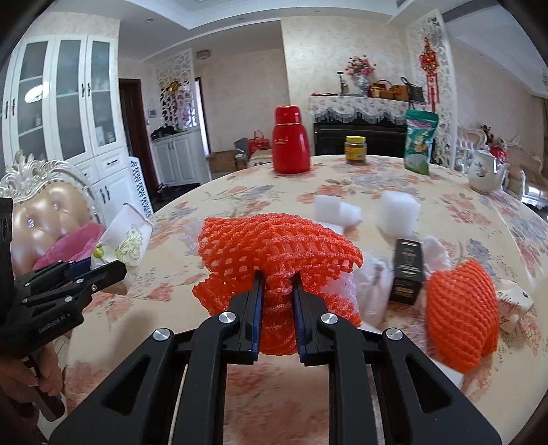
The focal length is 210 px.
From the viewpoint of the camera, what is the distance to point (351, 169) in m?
0.701

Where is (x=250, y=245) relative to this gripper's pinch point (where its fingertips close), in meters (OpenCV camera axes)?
(-0.014, -0.026, -0.020)

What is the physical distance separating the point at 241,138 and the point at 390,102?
288.9 cm

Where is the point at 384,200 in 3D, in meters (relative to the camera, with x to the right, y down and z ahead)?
(0.184, -0.045, 0.324)

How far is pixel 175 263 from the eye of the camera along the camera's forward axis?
31.6cm

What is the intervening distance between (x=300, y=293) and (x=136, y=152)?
3564mm

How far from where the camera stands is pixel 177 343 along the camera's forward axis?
0.064 metres

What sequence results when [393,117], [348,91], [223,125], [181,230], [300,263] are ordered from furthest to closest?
[223,125] > [348,91] > [393,117] > [181,230] > [300,263]

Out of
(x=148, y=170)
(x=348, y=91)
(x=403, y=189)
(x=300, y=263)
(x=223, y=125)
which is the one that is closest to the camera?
(x=300, y=263)

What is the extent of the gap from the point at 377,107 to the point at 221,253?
8.697ft

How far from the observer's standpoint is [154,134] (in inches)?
112.67

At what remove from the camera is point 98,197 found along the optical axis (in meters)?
1.278

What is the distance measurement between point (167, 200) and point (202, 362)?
3.216 metres

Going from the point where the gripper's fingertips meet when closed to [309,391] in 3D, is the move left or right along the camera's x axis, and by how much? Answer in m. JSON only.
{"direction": "right", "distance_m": 0.027}

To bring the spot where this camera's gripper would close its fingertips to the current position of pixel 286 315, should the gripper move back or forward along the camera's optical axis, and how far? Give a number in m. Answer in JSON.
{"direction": "back", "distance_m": 0.030}

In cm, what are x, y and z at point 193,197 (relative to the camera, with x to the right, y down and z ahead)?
(-24.4, -8.5, 59.2)

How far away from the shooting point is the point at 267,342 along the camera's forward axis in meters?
0.099

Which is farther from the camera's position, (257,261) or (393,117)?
(393,117)

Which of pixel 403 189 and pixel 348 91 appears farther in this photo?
pixel 348 91

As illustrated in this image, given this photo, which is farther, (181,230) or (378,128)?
(378,128)

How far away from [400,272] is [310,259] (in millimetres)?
154

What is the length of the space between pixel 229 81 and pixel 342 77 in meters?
2.364

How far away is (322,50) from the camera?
6.518 ft

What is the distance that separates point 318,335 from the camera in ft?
0.224

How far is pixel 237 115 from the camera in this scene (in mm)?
3738

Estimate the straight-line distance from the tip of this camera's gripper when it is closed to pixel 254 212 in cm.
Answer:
33.9

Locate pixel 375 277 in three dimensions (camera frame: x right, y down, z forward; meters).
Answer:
(0.097, 0.050, 0.186)
